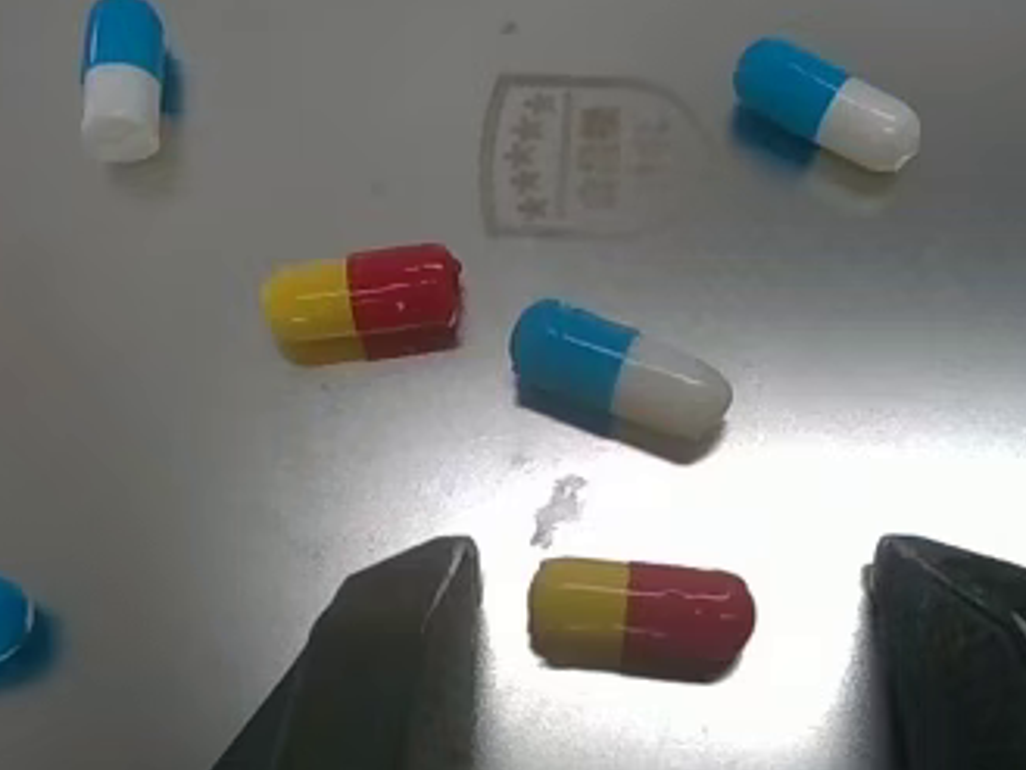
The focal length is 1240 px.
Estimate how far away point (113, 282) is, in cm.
11.6
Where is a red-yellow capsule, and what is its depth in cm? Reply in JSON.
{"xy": [640, 609], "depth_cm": 9.8}
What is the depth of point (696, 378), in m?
0.106
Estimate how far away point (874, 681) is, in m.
0.101
